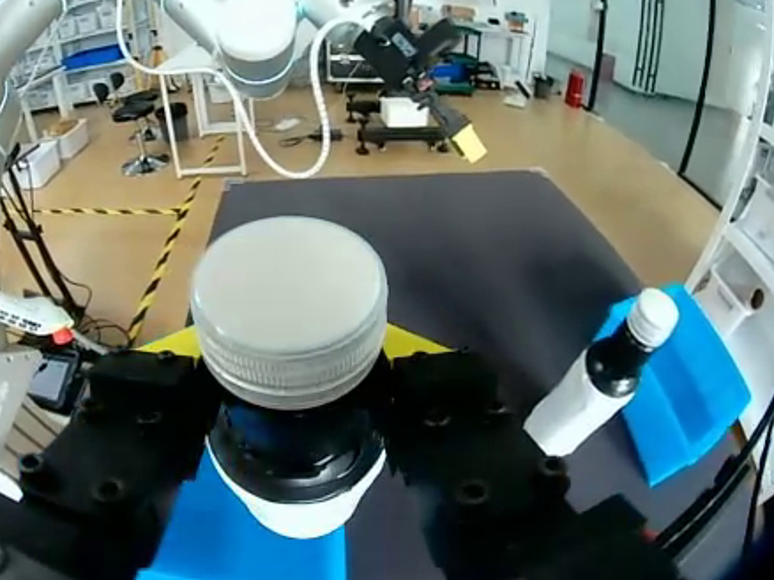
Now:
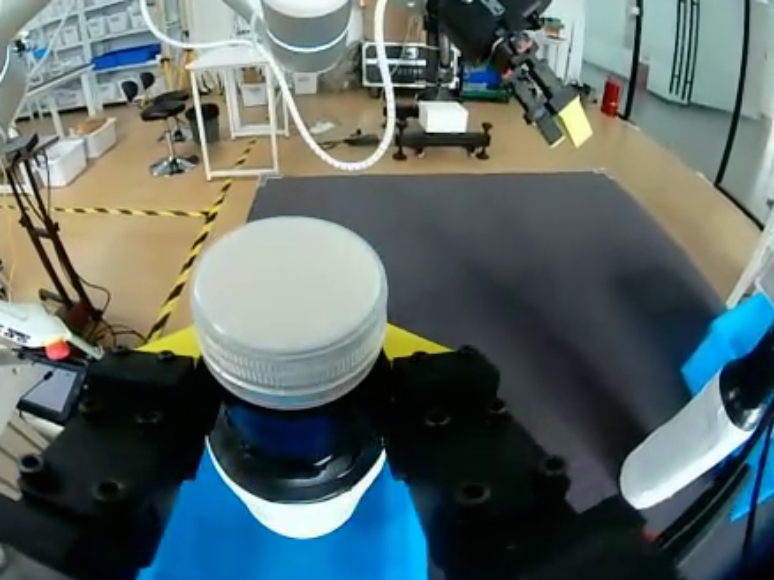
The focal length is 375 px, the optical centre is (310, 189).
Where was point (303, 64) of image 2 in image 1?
[255, 92]
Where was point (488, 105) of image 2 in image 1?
[452, 98]
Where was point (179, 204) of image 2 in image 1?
[151, 202]
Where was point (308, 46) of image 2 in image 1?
[259, 80]
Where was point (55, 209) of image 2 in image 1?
[34, 211]
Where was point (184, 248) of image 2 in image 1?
[158, 244]
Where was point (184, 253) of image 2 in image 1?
[158, 250]
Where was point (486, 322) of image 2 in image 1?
[410, 302]
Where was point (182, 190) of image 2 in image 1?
[154, 188]
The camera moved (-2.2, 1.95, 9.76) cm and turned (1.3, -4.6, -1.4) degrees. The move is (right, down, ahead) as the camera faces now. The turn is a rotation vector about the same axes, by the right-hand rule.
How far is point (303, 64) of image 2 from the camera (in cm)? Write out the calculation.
Match in image 1: (255, 92)
Lens distortion: small
Without the rotation = (255, 92) rotated by (-1.3, 4.6, 1.4) degrees = (288, 101)
Shift in y = 101 − 64 = 37 px
Pixels from centre = 101 − 189 = -88 px
Depth = (focal length × move down − pixels from centre × move ahead) / shift = (375 × 1.95 − (-88) × 9.76) / 37 = (731.25 − (-858.88)) / 37 = 1590.13 / 37 = 43.0 cm
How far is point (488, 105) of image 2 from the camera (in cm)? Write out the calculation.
Match in image 1: (452, 98)
Lens distortion: too large to triangulate
Depth ≈ 348.3 cm
